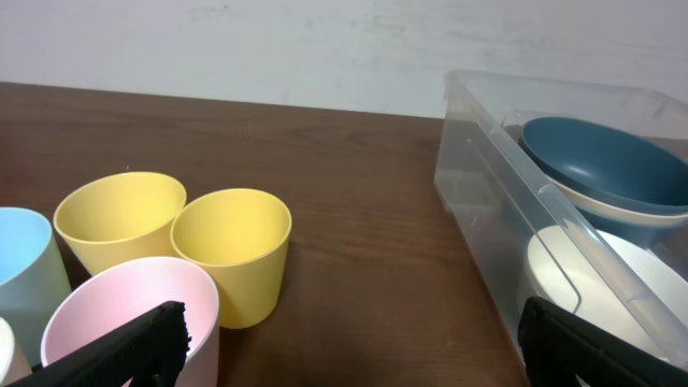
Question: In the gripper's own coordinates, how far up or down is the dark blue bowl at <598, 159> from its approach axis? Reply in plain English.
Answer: Go 7.0 cm down.

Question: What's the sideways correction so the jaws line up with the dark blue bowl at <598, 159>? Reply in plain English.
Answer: 29.5 cm right.

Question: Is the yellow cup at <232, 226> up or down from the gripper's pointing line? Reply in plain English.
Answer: You'd move down.

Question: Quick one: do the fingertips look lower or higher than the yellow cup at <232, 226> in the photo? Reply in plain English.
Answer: In the photo, the fingertips appear lower than the yellow cup at <232, 226>.

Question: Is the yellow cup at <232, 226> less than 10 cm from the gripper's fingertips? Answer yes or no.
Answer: no

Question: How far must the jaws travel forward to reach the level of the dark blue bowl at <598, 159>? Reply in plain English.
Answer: 31.3 cm in the pointing direction.

